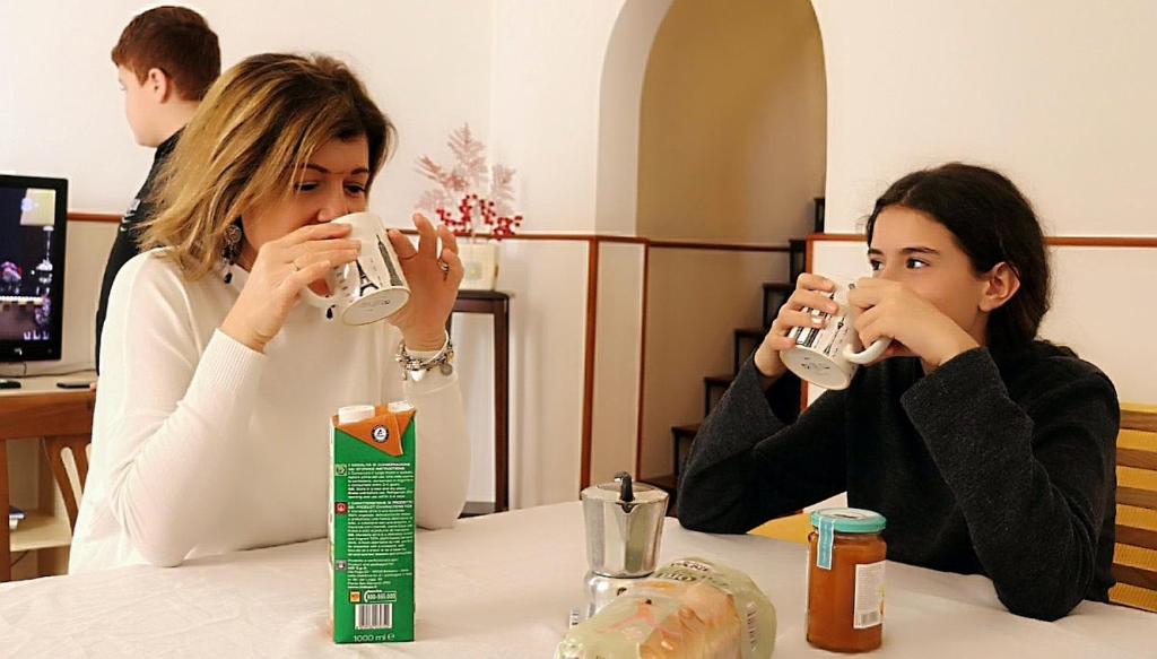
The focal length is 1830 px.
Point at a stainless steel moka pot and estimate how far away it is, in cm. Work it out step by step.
Position in the image: (620, 536)
Opposite edges: (593, 614), (629, 475)
Span in the image = sqrt((629 - 593)^2 + (614 - 475)^2) = 144 px
Actual span ≈ 13.4 cm
Depth = focal length * actual span / span in the image = 1830 * 13.4 / 144 = 170.3 cm
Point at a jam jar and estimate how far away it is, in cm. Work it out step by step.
Position in the image: (846, 579)
Opposite edges: (845, 651), (847, 509)
Span in the image = sqrt((847 - 845)^2 + (651 - 509)^2) = 142 px
Actual span ≈ 13.3 cm
Depth = focal length * actual span / span in the image = 1830 * 13.3 / 142 = 171.4 cm
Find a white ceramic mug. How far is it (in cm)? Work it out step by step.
Position in the image: (365, 276)
Opposite edges: (355, 324), (376, 216)
Span in the image = sqrt((376 - 355)^2 + (324 - 216)^2) = 110 px
Actual span ≈ 11.6 cm
Depth = focal length * actual span / span in the image = 1830 * 11.6 / 110 = 193.0 cm
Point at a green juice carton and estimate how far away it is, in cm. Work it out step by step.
Position in the image: (372, 522)
Opposite edges: (372, 407), (372, 641)
Span in the image = 641 - 407 = 234 px
Actual span ≈ 21.3 cm
Depth = focal length * actual span / span in the image = 1830 * 21.3 / 234 = 166.6 cm
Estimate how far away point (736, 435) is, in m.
2.16
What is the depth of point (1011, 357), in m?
2.18
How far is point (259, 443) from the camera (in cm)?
208.6
